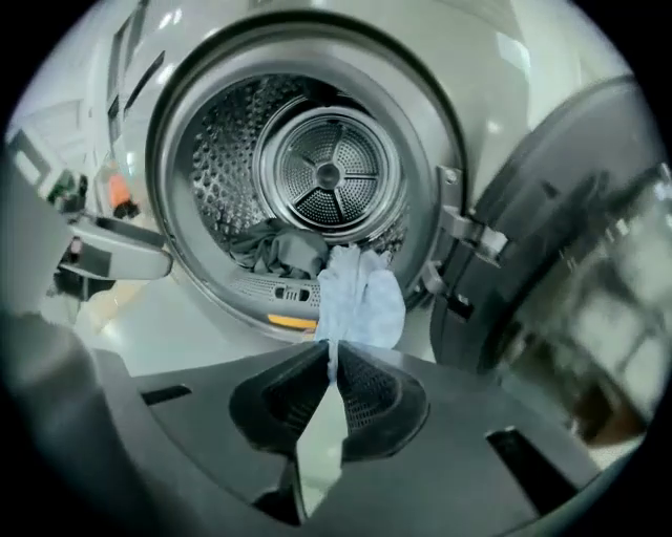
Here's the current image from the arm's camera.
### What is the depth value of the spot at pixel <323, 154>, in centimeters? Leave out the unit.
50.3

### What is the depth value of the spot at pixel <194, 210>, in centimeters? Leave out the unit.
24.8

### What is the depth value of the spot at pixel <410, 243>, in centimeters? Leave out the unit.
17.9

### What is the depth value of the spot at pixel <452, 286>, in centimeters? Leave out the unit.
13.8

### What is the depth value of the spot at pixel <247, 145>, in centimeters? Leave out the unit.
42.2

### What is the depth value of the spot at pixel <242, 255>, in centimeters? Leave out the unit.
39.9

